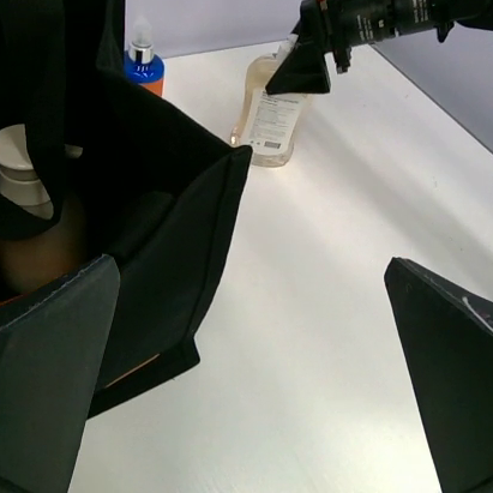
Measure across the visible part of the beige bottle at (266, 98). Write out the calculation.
Real size ≈ 7.9 cm
Edge pixels: (245, 93), (306, 108)
Apparent size = √((306 - 245)² + (108 - 93)²) = 63 px
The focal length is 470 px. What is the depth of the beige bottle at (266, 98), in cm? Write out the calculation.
Depth = focal length × real size / apparent size = 470 × 7.9 / 63 = 58.9 cm
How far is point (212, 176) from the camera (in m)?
0.250
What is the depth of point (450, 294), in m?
0.108
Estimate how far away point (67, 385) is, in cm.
11.1
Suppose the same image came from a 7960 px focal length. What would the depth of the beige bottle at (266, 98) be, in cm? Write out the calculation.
Depth = focal length × real size / apparent size = 7960 × 7.9 / 63 = 998.2 cm
